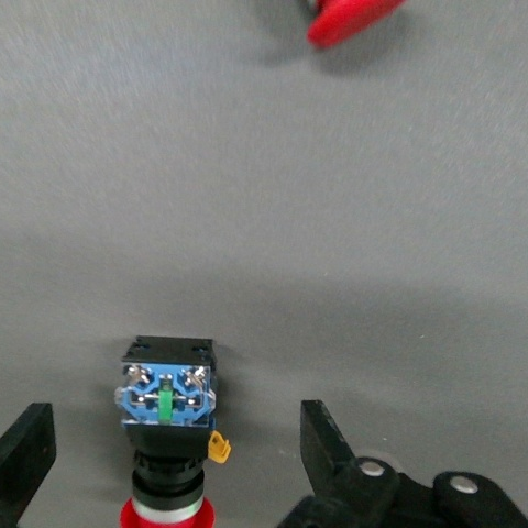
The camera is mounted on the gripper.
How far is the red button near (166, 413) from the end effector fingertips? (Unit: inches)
Roughly 0.5 inches

